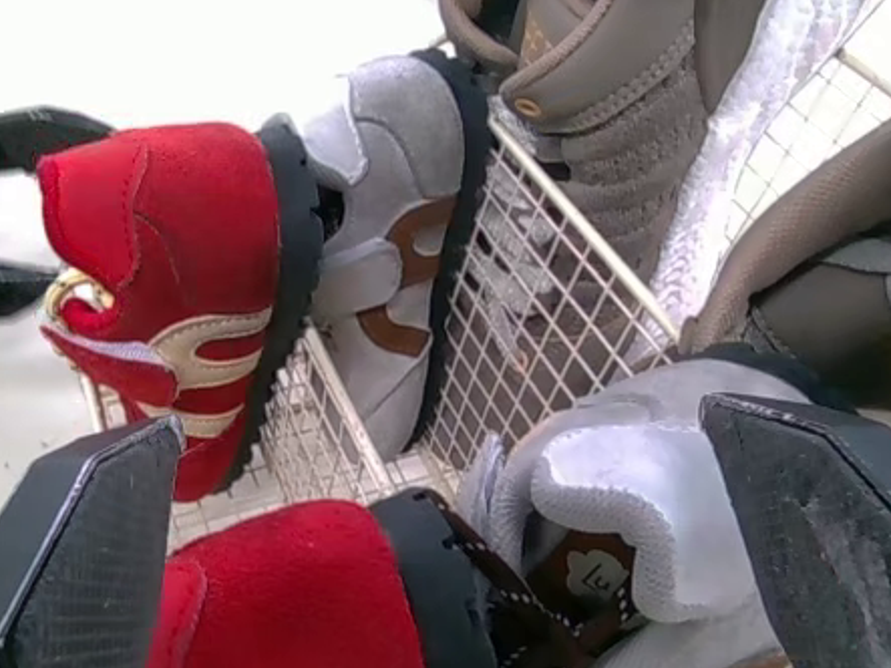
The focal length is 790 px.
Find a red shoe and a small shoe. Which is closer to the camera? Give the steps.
Red shoe: at (192, 226), depth ≈ 19.6 cm
Small shoe: at (397, 145), depth ≈ 23.2 cm
Depths: 19.6 < 23.2
Closer: red shoe
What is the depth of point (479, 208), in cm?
25.9
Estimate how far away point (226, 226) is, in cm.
19.8
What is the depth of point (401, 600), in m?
0.129
